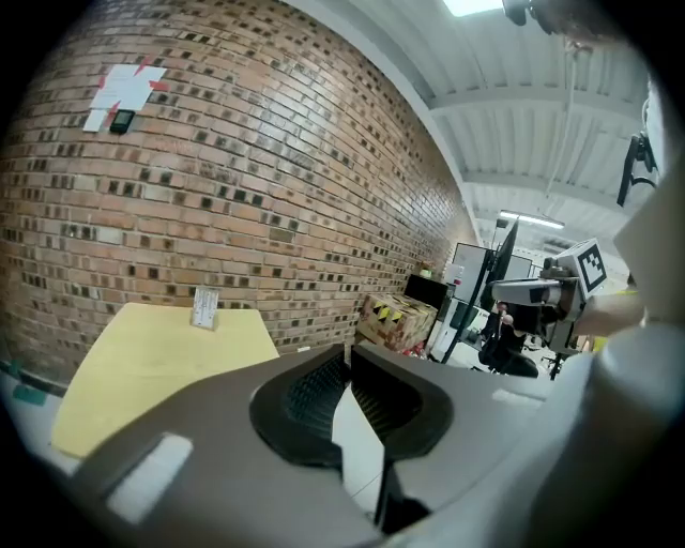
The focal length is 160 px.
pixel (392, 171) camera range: 104.3 cm.
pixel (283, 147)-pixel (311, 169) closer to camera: Pixel (283, 147).
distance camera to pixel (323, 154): 71.2 cm.
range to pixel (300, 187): 69.9 cm.
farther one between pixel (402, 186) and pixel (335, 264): Pixel (402, 186).
